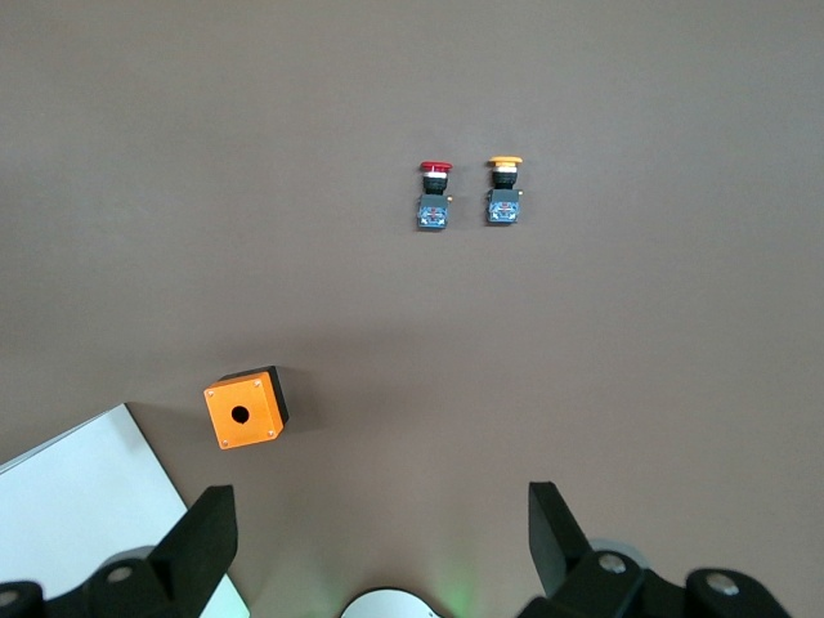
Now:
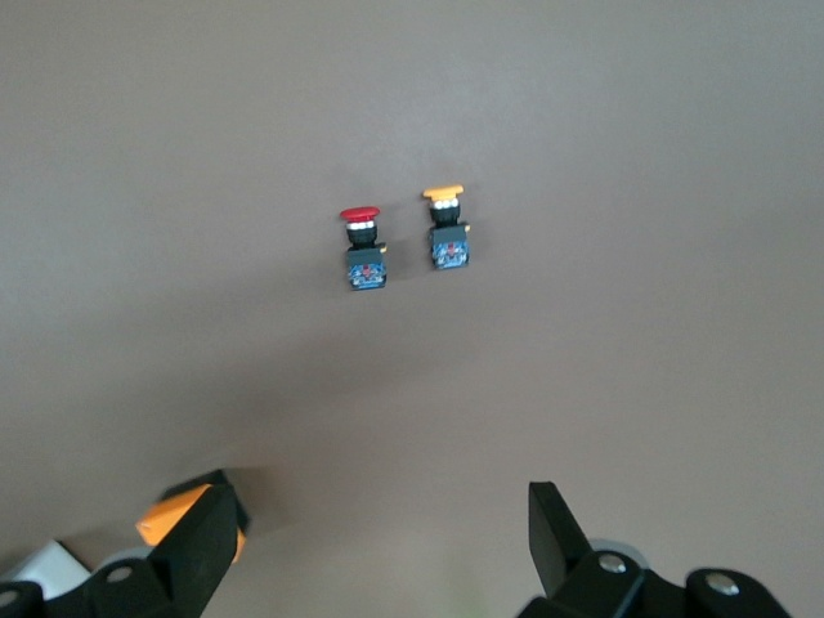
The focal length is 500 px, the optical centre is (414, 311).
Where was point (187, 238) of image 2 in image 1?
[293, 164]
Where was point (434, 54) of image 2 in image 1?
[517, 54]
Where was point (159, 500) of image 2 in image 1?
[220, 379]
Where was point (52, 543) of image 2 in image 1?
[120, 406]
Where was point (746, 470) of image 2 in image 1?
[725, 454]
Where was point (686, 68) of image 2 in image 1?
[715, 98]
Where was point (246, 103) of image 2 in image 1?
[364, 67]
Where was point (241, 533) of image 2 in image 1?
[281, 424]
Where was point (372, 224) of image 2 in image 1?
[445, 176]
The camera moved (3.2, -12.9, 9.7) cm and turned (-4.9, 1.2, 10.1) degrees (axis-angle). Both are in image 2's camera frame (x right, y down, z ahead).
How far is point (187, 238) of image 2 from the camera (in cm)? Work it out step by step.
In image 1: (293, 164)
Lens distortion: small
Without the rotation = (293, 164) rotated by (4.9, -1.2, -10.1) degrees = (250, 141)
Disparity in y = 141 - 238 = -97 px
Pixels from centre = 141 - 311 = -170 px
Depth = (focal length * move down - pixels from centre * move ahead) / disparity = (500 * (-12.9) - (-170) * 9.7) / (-97) = (-6450 - (-1649)) / (-97) = -4801 / (-97) = 49.5 cm
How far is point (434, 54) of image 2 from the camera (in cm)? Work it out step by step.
In image 1: (517, 54)
Lens distortion: small
Without the rotation = (517, 54) rotated by (4.9, -1.2, -10.1) degrees = (458, -16)
Disparity in y = -16 - 54 = -70 px
Pixels from centre = -16 - 311 = -327 px
Depth = (focal length * move down - pixels from centre * move ahead) / disparity = (500 * (-12.9) - (-327) * 9.7) / (-70) = (-6450 - (-3171.9)) / (-70) = -3278.1 / (-70) = 46.8 cm
